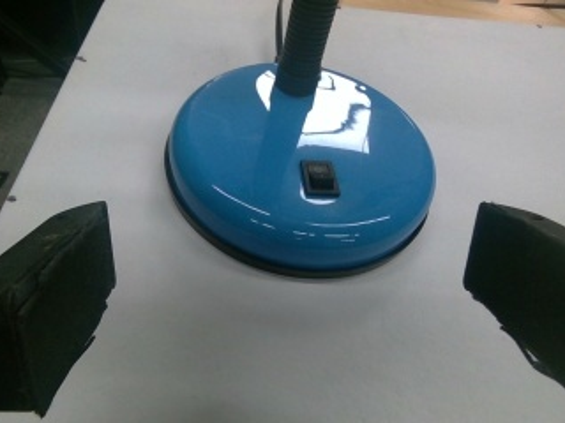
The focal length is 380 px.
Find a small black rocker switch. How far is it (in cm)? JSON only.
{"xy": [320, 177], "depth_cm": 17.3}
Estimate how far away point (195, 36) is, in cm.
29.4
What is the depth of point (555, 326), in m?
0.074
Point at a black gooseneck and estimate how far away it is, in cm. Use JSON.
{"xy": [304, 41], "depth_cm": 19.3}
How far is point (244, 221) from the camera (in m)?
0.162
